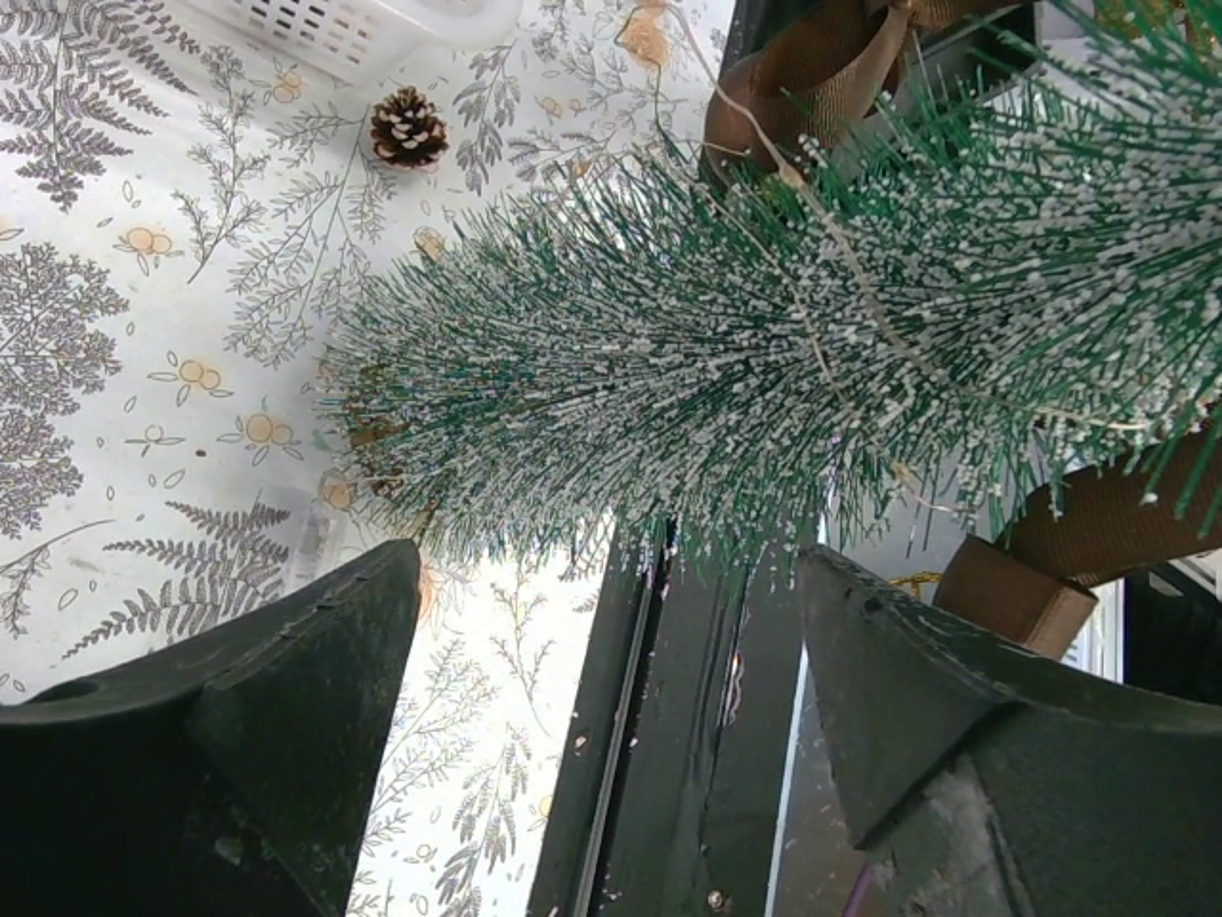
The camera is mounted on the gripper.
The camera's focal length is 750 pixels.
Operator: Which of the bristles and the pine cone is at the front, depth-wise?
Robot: The bristles
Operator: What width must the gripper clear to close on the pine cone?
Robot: Roughly 3.8 cm
